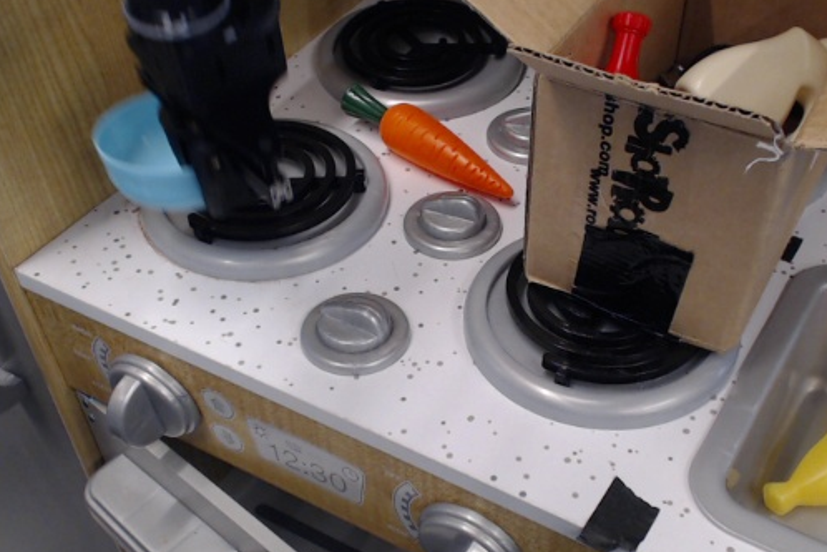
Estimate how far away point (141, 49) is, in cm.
43.0
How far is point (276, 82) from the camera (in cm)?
42.3
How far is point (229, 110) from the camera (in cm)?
41.2
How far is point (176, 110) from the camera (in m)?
0.413
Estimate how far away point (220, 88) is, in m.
0.406
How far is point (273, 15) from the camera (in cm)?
40.1
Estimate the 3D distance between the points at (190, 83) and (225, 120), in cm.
2.1
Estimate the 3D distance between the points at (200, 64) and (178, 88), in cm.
1.9
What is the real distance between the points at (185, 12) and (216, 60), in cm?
2.7
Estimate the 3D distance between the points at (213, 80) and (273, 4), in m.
0.038
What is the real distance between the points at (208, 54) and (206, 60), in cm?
0.3
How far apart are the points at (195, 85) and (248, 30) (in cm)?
3.0
